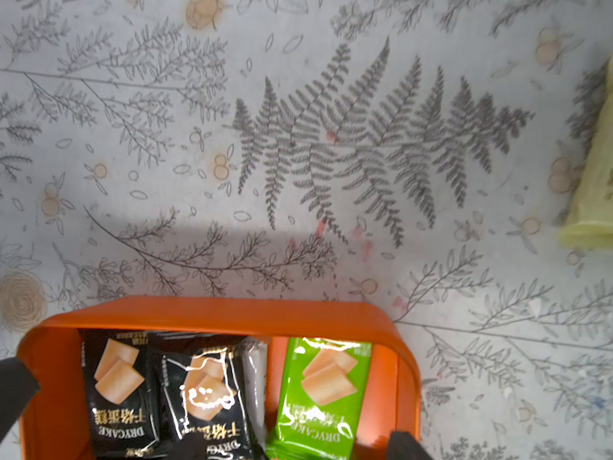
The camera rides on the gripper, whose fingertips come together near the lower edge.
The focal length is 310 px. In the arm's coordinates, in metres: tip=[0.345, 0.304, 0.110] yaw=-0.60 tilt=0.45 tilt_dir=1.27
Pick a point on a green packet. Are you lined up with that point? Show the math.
Green packet: pixel (327, 367)
Going straight down, the gripper lands at: (317, 366)
Error right in the image ≈ 0.004 m
Error up in the image ≈ 0.001 m
Image right, in the arm's axes = (cos(yaw), sin(yaw)) = (cos(-0.60), sin(-0.60)) = (0.825, -0.565)
Image up, in the arm's axes = (-sin(yaw), cos(yaw)) = (0.565, 0.825)
Move = error right × image right + error up × image up = 0.004 × (0.825, -0.565) + 0.001 × (0.565, 0.825) = (0.004, -0.001) m
New position = tip + move = (0.345, 0.304) + (0.004, -0.001) = (0.349, 0.303) m
Distance to move = √(0.004² + (-0.001)²) = 0.004 m
Lined up (within 0.02 m)? 0.004 < 0.02, so yes
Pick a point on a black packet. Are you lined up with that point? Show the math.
Black packet: pixel (126, 424)
Going straight down, the gripper lands at: (317, 366)
Error right in the image ≈ -0.103 m
Error up in the image ≈ -0.030 m
Image right, in the arm's axes = (cos(yaw), sin(yaw)) = (cos(-0.60), sin(-0.60)) = (0.825, -0.565)
Image up, in the arm's axes = (-sin(yaw), cos(yaw)) = (0.565, 0.825)
Move = error right × image right + error up × image up = -0.103 × (0.825, -0.565) + (-0.030) × (0.565, 0.825) = (-0.102, 0.033) m
New position = tip + move = (0.345, 0.304) + (-0.102, 0.033) = (0.243, 0.337) m
Distance to move = √((-0.102)² + 0.033²) = 0.107 m
Lined up (within 0.02 m)? 0.107 ≥ 0.02, so no
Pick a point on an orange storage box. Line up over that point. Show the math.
Orange storage box: pixel (55, 430)
Going straight down, the gripper lands at: (317, 366)
Error right in the image ≈ -0.137 m
Error up in the image ≈ -0.031 m
Image right, in the arm's axes = (cos(yaw), sin(yaw)) = (cos(-0.60), sin(-0.60)) = (0.825, -0.565)
Image up, in the arm's axes = (-sin(yaw), cos(yaw)) = (0.565, 0.825)
Move = error right × image right + error up × image up = -0.137 × (0.825, -0.565) + (-0.031) × (0.565, 0.825) = (-0.131, 0.052) m
New position = tip + move = (0.345, 0.304) + (-0.131, 0.052) = (0.214, 0.356) m
Distance to move = √((-0.131)² + 0.052²) = 0.141 m
Lined up to begin with (within 0.02 m)? 0.141 ≥ 0.02, so no
